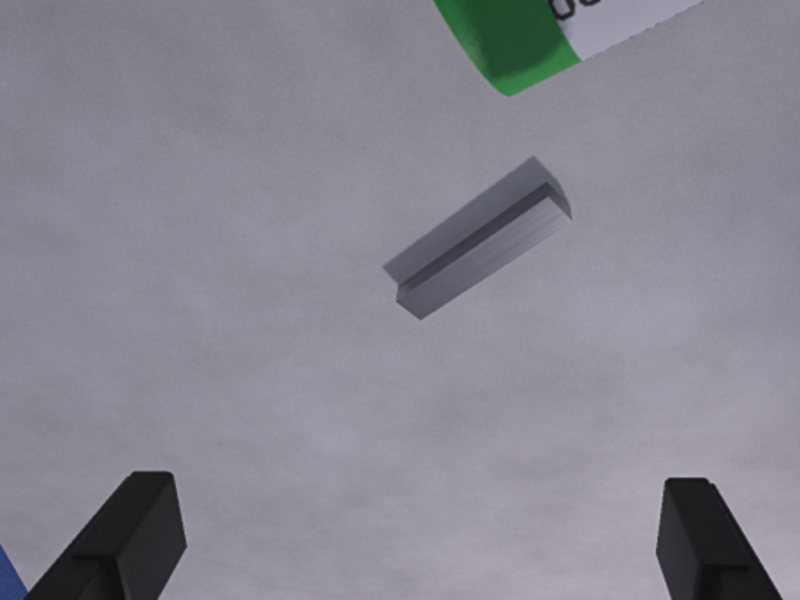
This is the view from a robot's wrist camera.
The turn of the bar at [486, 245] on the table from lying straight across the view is 47°.
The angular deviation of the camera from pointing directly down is 44°.
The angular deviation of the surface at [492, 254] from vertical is 90°.
